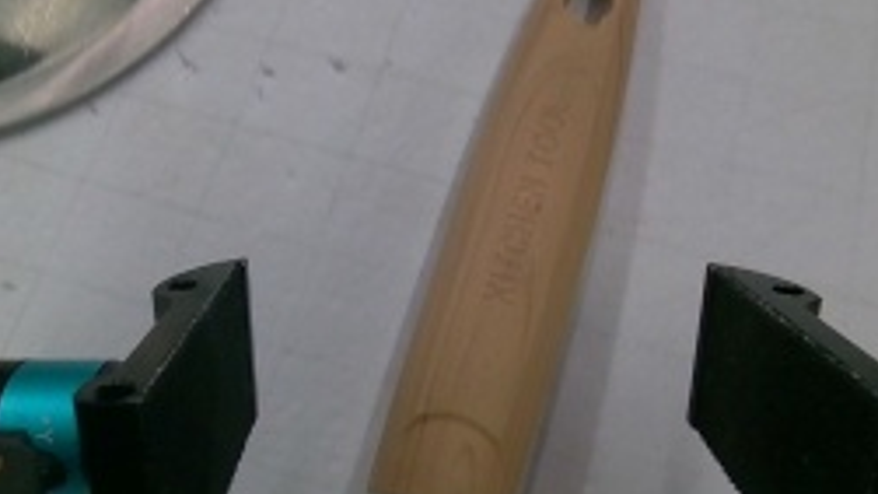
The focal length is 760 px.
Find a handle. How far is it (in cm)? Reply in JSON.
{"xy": [470, 397], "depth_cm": 11.2}
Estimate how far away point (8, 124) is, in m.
0.146
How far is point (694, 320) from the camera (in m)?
0.136
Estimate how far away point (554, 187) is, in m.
0.125
